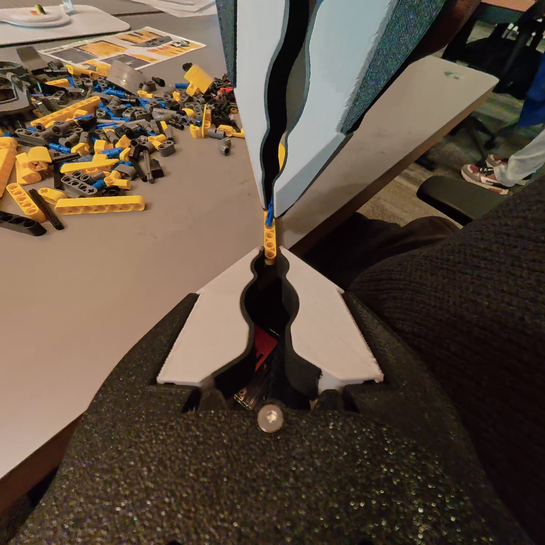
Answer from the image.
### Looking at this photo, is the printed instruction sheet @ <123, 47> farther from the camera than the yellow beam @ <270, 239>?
Yep.

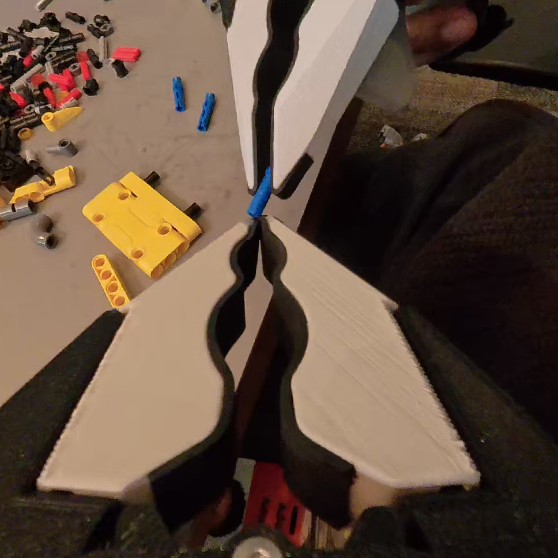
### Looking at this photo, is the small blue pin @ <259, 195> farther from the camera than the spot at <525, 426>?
Yep.

